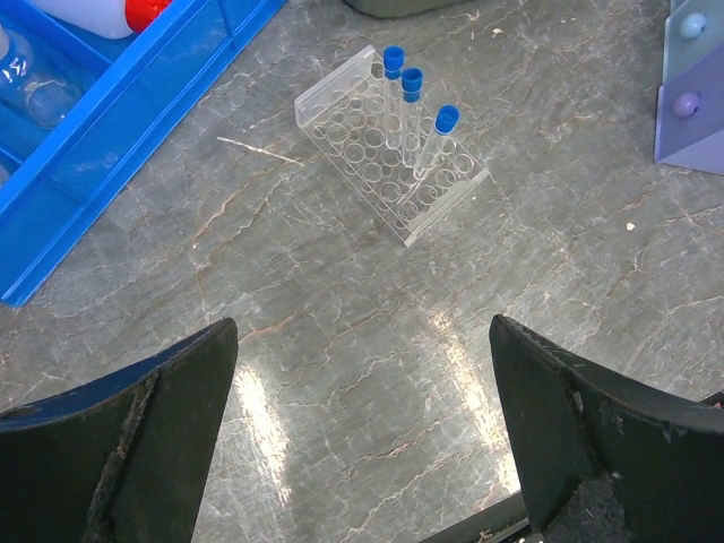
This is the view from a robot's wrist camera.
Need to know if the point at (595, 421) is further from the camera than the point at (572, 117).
nope

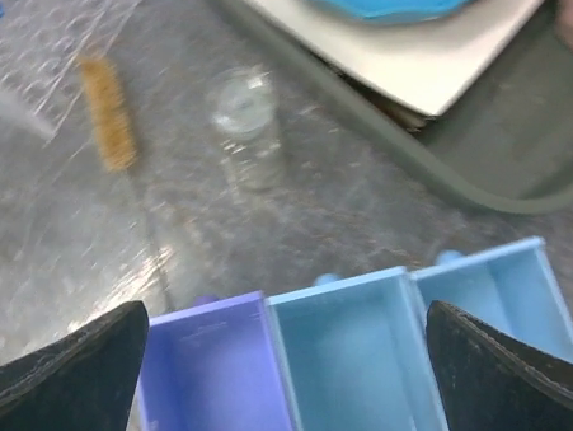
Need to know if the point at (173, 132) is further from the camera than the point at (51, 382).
yep

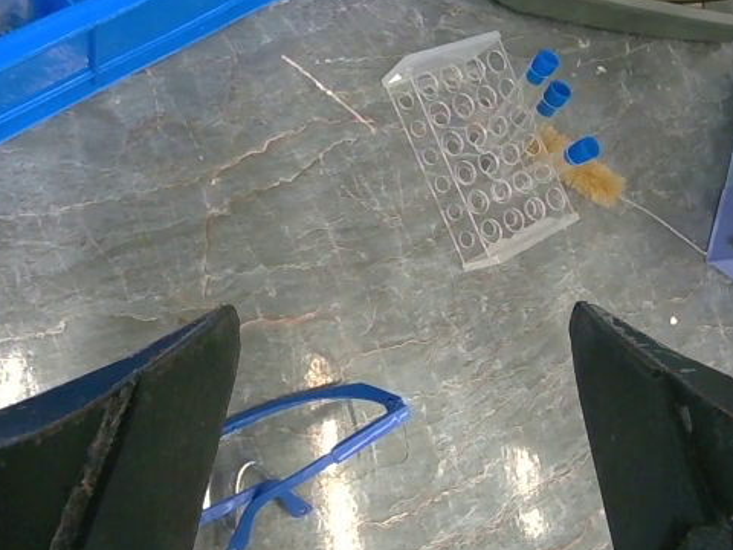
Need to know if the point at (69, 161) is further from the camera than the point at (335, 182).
nope

